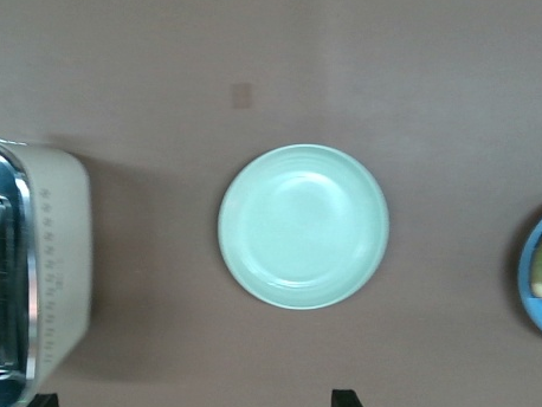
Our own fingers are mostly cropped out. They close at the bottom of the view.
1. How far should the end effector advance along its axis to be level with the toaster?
8.9 inches
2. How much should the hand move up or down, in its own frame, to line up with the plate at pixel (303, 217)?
Up by 1.6 inches
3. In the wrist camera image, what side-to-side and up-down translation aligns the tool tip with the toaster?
Left by 6.9 inches / up by 2.6 inches
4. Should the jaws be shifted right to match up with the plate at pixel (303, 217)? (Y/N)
Y
